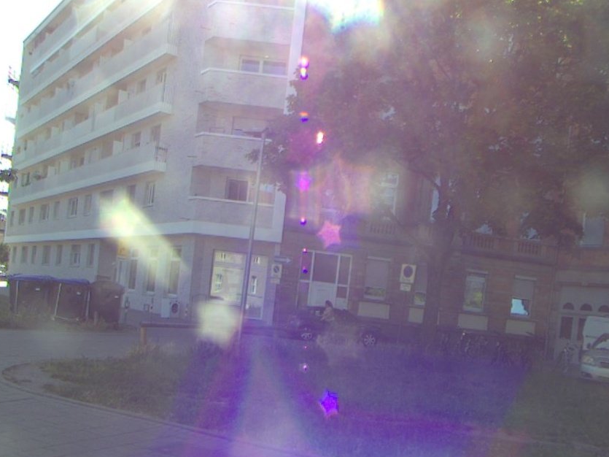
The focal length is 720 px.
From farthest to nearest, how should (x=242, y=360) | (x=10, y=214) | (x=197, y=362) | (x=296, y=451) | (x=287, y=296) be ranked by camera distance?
(x=10, y=214), (x=287, y=296), (x=242, y=360), (x=197, y=362), (x=296, y=451)

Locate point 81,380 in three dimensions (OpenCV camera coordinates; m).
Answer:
(-3.07, 2.01, 9.70)

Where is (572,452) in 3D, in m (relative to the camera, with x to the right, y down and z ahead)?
(3.01, 2.41, 7.82)

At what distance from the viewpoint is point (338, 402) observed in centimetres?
1020

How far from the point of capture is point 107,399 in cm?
841

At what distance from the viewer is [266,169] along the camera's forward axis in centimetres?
1879

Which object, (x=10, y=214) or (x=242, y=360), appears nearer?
(x=242, y=360)

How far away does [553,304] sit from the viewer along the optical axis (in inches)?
1343

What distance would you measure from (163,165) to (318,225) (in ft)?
28.4

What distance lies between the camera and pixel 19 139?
6255 cm

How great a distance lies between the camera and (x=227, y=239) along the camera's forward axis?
106 ft

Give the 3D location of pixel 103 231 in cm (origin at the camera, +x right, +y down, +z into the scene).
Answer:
(-1184, 20, 4276)

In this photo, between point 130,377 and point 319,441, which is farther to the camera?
point 130,377

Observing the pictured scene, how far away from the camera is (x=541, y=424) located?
10029mm

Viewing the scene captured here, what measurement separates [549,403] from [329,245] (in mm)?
20254

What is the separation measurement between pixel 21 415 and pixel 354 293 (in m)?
26.4

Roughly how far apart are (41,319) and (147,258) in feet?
63.7

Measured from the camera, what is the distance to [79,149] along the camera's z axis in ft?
157

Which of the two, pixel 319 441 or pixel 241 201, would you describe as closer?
pixel 319 441

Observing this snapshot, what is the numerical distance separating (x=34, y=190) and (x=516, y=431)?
172 feet

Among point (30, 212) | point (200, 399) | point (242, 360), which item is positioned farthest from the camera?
point (30, 212)

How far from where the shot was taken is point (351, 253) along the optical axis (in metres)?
33.0

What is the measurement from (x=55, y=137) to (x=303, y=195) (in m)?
37.3
